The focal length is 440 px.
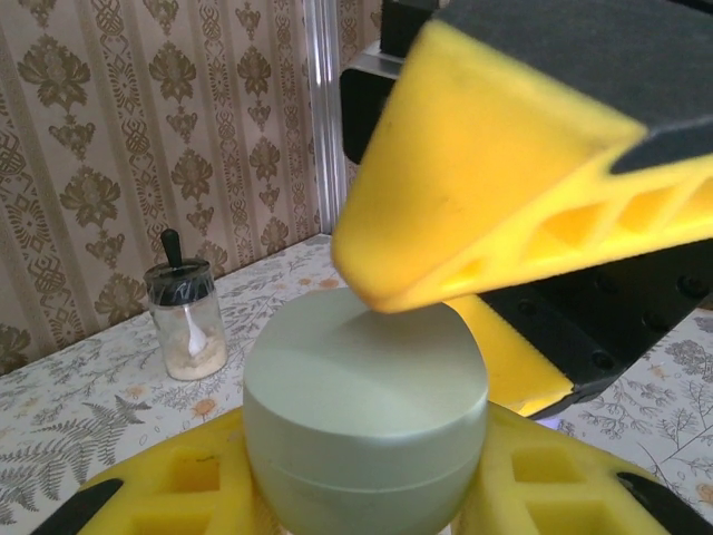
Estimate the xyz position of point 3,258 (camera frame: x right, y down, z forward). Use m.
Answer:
(-0.376, -0.011, 0.453)

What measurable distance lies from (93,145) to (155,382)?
289 mm

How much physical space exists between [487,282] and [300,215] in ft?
2.553

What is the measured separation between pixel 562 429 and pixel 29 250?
1.847 feet

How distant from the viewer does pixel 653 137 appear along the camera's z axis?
46 millimetres

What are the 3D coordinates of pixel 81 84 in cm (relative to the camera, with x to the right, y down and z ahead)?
(-31.3, -20.7, 48.3)

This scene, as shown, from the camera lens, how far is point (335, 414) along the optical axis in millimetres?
55

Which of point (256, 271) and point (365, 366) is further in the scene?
point (256, 271)

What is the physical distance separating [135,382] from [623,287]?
45.3 cm

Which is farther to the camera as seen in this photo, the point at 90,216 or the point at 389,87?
the point at 90,216

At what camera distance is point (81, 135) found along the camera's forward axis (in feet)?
1.616

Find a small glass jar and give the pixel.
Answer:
(183,318)

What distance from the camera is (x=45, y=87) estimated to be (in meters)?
0.456

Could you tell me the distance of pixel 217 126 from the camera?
638mm

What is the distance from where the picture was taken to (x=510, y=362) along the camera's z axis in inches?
4.96

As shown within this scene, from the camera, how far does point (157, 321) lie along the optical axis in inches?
16.32

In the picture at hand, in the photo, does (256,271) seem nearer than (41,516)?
No

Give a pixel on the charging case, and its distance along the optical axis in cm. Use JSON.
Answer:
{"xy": [368, 390], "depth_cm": 5.8}

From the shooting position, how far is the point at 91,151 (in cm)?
50.4
